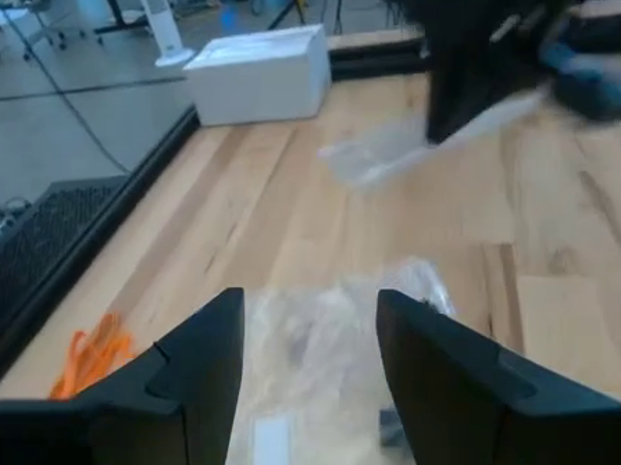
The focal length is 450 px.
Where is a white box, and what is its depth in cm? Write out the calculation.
Location: (259, 72)
Edges: (188, 87), (329, 68)
Span in pixels = √((329 − 188)² + (87 − 68)²) = 142 px
True span ≈ 17.9 cm
Distance from the camera = focal length × true span ÷ span in pixels = 450 × 17.9 ÷ 142 = 56.7 cm
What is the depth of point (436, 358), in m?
0.076
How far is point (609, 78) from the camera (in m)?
0.249
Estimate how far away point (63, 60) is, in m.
3.959
